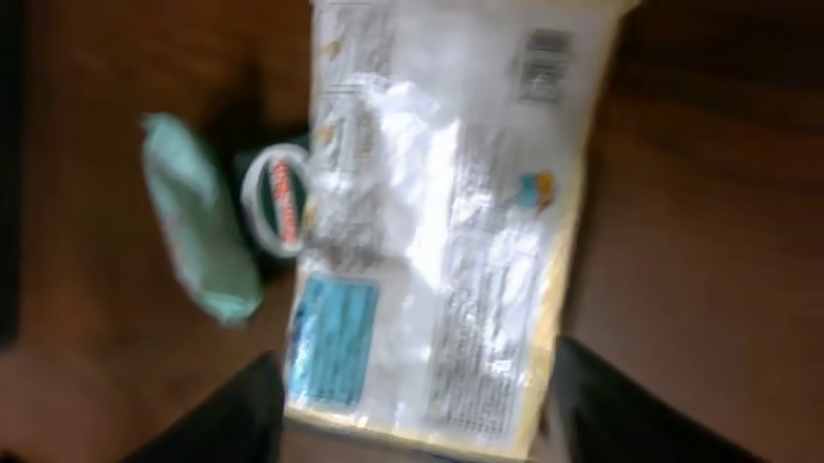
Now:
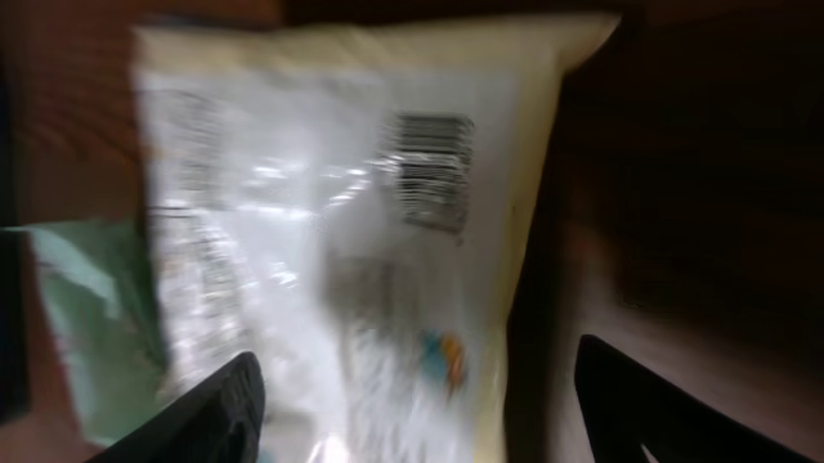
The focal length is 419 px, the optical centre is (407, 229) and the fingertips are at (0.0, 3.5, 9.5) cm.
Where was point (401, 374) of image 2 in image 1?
[499, 208]
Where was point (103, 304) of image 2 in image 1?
[201, 195]
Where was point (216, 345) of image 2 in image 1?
[354, 195]
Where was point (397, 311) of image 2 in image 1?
[502, 162]
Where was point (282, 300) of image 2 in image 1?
[416, 155]
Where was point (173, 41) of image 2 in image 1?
out of view
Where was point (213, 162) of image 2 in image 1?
[384, 54]
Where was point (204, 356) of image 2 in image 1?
[342, 204]
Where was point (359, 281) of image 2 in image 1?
[480, 140]
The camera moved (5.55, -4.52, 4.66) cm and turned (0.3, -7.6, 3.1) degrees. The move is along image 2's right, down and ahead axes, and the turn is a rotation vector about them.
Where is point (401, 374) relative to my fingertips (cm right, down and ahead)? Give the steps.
Match in image 1: (499, 208)
Lens distortion: small
With the camera's turn undone = (499, 208) rotated by (-0.3, 7.6, -3.1) degrees = (558, 203)
Shift in y = 203 − 374 = -171 px
Pixels from centre = 203 − 229 = -26 px
Depth = (focal length × move down − pixels from centre × move ahead) / shift = (419 × (-4.52) − (-26) × 4.66) / (-171) = (-1893.88 − (-121.16)) / (-171) = -1772.72 / (-171) = 10.4 cm
Right of the camera = (x − centre x) × depth / focal length = (401 − 407) × 10.4 / 419 = -0.1 cm
Down from the camera = (y − centre y) × depth / focal length = (374 − 229) × 10.4 / 419 = 3.6 cm
From the fingertips = (right, down, depth) − fingertips = (-0.1, 3.6, 10.4) − (0.0, 3.5, 9.5) = (-0.1, 0.1, 0.9) cm
Would the fingertips close on that exact spot? maybe
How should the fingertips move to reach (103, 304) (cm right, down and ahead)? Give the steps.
Match in image 1: (201, 195)
Lens distortion: small
With the camera's turn undone = (201, 195) rotated by (-0.3, 7.6, -3.1) degrees = (265, 208)
Shift in x = 265 − 103 = 162 px
Pixels from centre = 265 − 407 = -142 px
Depth = (focal length × move right − pixels from centre × move ahead) / shift = (419 × 5.55 − (-142) × 4.66) / 162 = (2325.45 − (-661.72)) / 162 = 2987.17 / 162 = 18.4 cm
Right of the camera ≈ -13.5 cm
Down from the camera ≈ 3.3 cm
From the fingertips = (right, down, depth) − fingertips = (-13.5, 3.3, 18.4) − (0.0, 3.5, 9.5) = (-13.5, -0.2, 8.9) cm
Would the fingertips close on that exact spot? no
